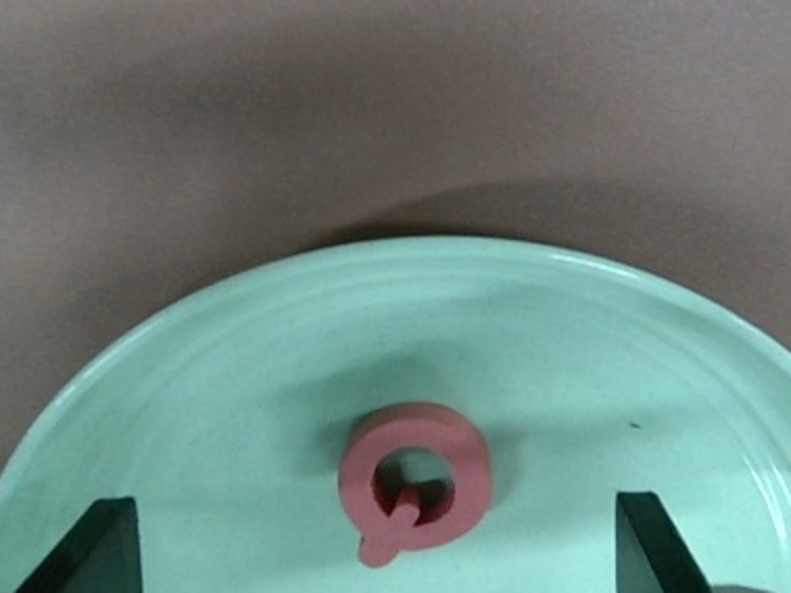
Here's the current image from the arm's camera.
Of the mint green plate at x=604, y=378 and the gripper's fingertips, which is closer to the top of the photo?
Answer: the mint green plate at x=604, y=378
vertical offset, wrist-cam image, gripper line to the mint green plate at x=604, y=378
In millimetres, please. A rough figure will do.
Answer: up 25
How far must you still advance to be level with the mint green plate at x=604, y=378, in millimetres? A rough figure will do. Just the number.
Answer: 8
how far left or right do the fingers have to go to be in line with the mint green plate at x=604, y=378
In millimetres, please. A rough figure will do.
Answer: right 47
